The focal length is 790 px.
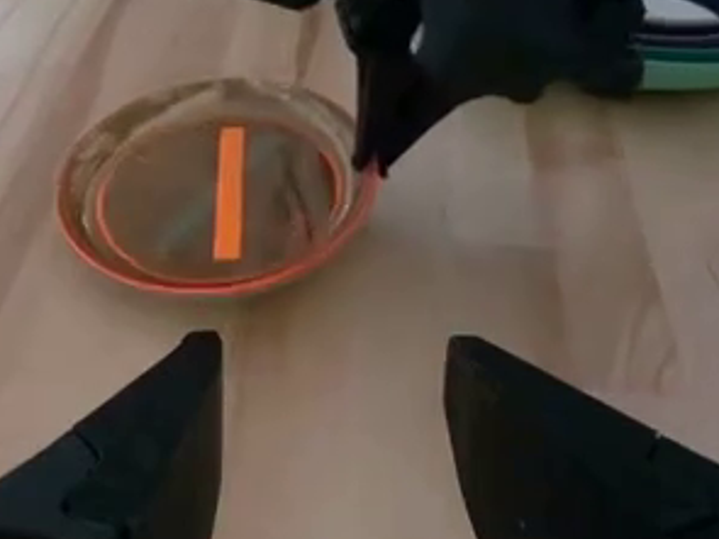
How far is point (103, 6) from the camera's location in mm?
532

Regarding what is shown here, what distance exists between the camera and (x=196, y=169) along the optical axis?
0.390m

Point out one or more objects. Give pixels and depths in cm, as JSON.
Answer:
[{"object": "pink plate", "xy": [286, 235], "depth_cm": 36.3}]

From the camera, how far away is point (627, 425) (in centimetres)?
8.2

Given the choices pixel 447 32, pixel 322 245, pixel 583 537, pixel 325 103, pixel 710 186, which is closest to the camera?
pixel 583 537

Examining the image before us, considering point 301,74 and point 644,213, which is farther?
point 301,74

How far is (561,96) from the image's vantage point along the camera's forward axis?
0.486 m

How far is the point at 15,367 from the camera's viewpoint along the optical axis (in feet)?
1.042

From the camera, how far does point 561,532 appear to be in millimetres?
77

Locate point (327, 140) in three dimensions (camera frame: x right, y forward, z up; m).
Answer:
(-0.017, 0.398, 0.065)

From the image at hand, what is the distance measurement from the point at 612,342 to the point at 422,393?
9.1 cm

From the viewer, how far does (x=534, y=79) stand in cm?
28.3

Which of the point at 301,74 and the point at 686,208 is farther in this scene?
the point at 301,74

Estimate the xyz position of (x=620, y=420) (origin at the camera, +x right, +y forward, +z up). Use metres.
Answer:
(0.026, 0.083, -0.015)

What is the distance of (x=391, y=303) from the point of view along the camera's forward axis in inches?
14.22

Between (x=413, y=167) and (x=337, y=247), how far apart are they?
9.4 centimetres

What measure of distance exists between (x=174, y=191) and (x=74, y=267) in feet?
0.199

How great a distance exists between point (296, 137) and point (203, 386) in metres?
0.326
